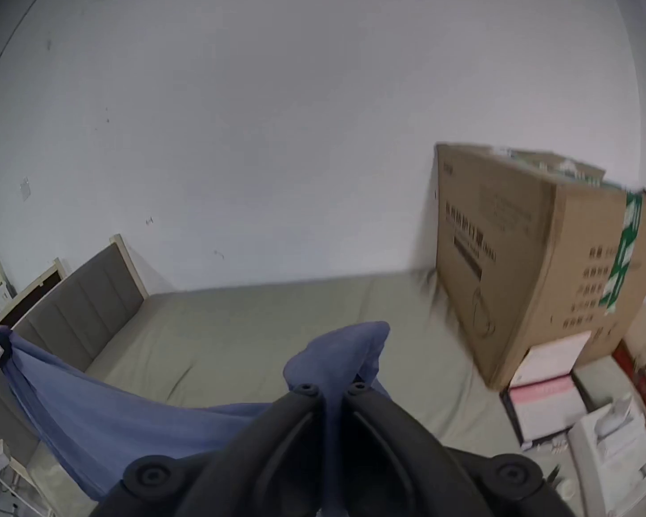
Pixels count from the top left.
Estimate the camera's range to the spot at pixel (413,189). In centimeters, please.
87.9 centimeters
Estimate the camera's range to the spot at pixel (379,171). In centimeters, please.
86.2 centimeters
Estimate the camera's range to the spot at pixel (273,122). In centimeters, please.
80.4 centimeters
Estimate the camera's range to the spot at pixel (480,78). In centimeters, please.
63.8 centimeters
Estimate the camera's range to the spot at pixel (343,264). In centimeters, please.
104.5 centimeters
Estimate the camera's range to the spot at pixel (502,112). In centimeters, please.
67.7 centimeters
